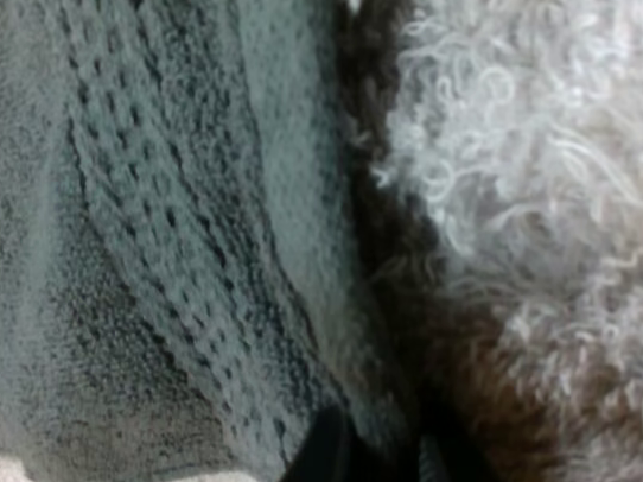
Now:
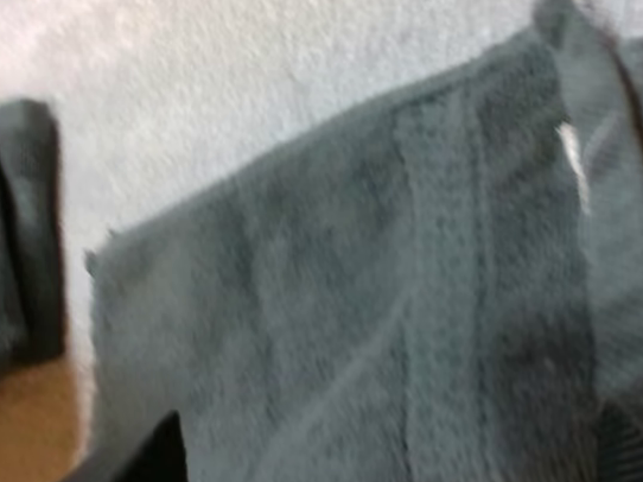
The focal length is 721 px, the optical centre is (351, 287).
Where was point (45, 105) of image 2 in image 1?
out of view
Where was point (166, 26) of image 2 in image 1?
out of view
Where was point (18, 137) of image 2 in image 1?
out of view
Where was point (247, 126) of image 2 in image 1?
out of view
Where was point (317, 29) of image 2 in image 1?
out of view
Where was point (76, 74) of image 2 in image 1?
out of view
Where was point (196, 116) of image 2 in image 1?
out of view
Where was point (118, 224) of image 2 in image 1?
out of view
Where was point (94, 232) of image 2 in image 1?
out of view
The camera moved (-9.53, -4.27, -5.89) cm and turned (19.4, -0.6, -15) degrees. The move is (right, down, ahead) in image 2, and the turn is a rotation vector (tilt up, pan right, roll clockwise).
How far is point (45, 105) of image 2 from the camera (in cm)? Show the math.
Same point in image 1: out of view, so can't triangulate
Depth by eye ≈ 42.3 cm
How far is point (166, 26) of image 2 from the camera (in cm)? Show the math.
Same point in image 1: out of view, so can't triangulate
Depth by eye ≈ 34.8 cm
